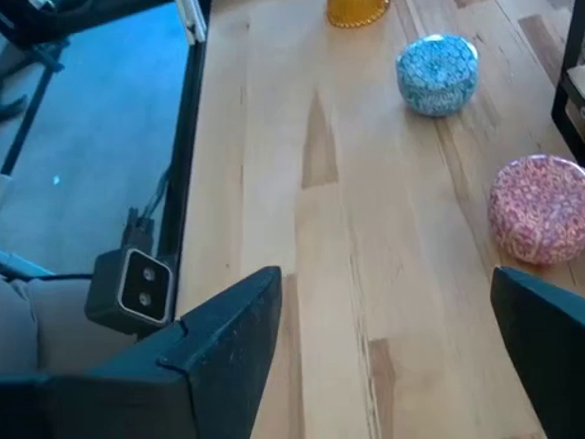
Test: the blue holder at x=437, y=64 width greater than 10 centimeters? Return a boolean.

false

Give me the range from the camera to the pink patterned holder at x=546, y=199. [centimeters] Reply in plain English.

The estimated depth of the pink patterned holder at x=546, y=199 from the camera is 23.8 centimeters.

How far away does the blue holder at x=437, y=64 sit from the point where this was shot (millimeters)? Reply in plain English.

Along the camera's viewing axis, the blue holder at x=437, y=64 is 310 millimeters out.

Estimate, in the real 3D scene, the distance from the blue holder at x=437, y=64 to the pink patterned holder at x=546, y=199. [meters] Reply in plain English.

Measured in 3D, the distance from the blue holder at x=437, y=64 to the pink patterned holder at x=546, y=199 is 0.136 meters.

